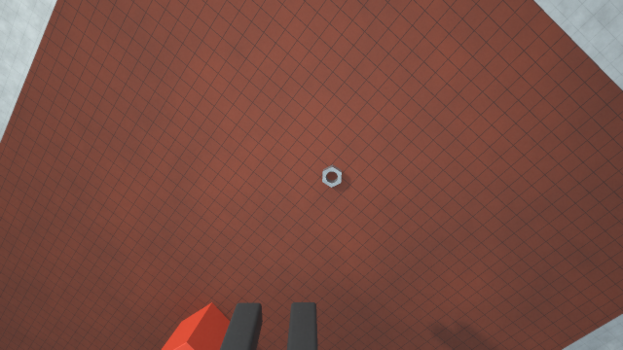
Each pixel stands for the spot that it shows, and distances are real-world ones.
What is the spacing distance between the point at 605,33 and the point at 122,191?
1.37 metres

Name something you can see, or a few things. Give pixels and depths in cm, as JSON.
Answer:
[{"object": "block", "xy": [200, 331], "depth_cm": 25.8}, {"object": "nut", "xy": [327, 180], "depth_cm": 23.0}]

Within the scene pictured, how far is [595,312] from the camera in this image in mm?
241

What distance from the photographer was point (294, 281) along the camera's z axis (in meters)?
0.27

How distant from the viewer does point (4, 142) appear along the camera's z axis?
0.26m

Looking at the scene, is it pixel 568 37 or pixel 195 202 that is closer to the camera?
pixel 568 37

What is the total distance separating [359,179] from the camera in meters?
0.23

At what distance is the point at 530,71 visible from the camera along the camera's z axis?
7.67 inches

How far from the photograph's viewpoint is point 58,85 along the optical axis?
0.24m

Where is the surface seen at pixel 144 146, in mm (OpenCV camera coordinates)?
(-157, -27, 247)

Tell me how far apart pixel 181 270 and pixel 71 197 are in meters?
0.14

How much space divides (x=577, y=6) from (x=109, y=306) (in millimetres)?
1394

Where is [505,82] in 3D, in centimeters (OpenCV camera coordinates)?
(14.7, -7.0, 19.9)

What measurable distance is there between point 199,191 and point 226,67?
4.60 inches

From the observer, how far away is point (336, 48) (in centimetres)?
20.6

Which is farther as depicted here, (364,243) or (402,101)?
(364,243)

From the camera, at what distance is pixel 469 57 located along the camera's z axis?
0.646 ft
